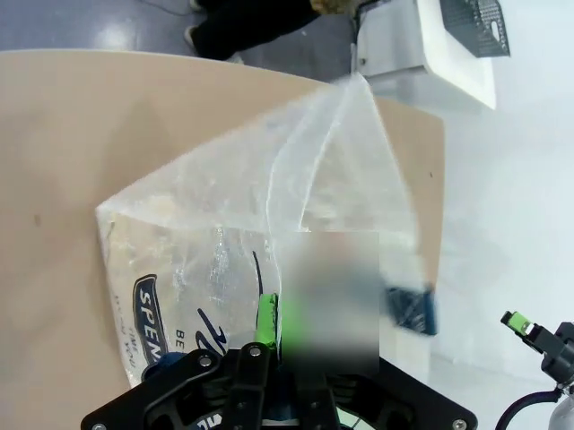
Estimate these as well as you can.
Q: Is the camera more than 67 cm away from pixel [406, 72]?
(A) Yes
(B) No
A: (A) Yes
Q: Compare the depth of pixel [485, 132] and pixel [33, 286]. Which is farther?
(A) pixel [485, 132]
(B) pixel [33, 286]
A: (A) pixel [485, 132]
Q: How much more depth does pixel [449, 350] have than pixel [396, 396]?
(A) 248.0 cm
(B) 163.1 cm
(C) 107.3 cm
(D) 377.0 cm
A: (C) 107.3 cm
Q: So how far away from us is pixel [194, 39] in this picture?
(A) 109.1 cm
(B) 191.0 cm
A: (A) 109.1 cm
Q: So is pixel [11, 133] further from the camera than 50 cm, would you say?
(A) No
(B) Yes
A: (A) No
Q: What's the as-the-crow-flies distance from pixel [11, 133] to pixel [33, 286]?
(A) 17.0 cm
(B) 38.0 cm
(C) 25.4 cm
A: (A) 17.0 cm
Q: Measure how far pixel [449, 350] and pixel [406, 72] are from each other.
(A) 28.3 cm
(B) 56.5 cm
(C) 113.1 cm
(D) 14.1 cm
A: (C) 113.1 cm
